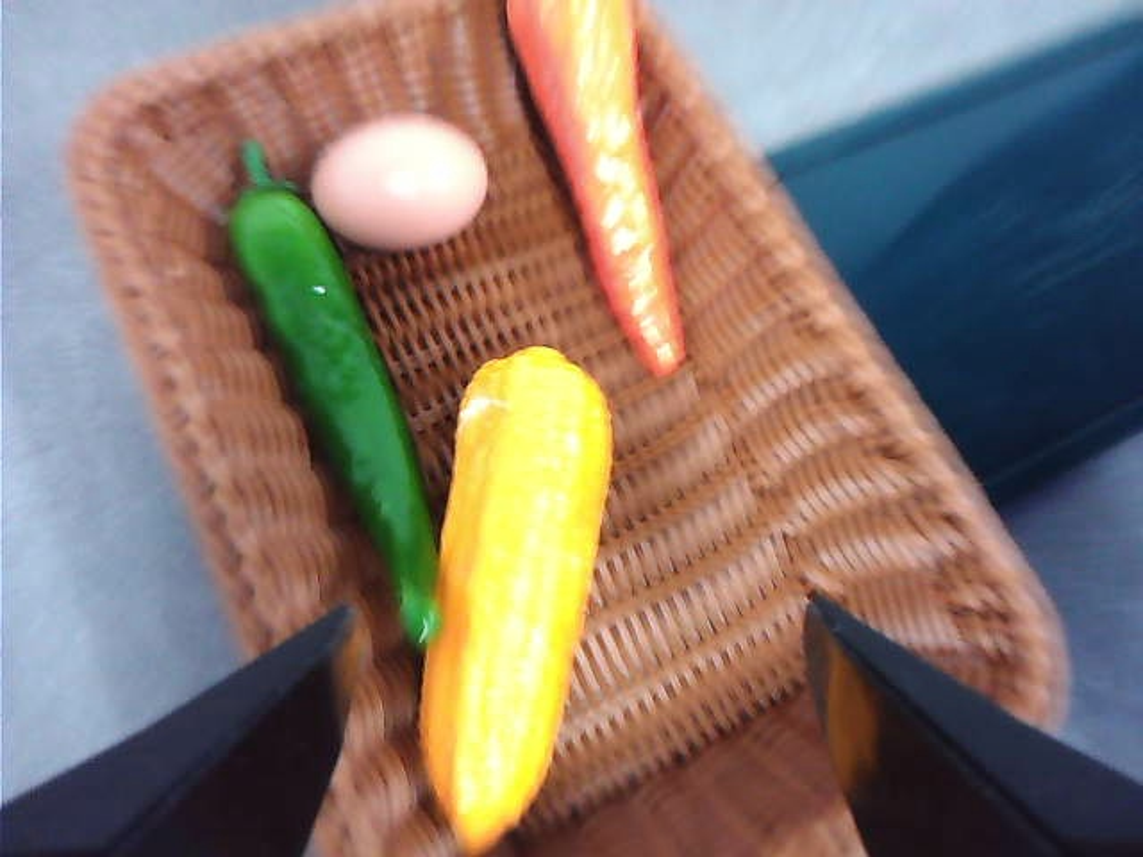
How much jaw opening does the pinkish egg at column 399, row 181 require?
roughly 5.9 centimeters
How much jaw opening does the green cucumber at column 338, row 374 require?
roughly 3.0 centimeters
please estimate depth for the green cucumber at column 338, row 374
Roughly 25.7 centimeters.
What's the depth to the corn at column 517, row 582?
22.3 centimeters from the camera.
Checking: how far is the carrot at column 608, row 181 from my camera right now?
I'd estimate 27.1 centimeters.
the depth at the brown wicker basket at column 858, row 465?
Roughly 25.3 centimeters from the viewpoint.
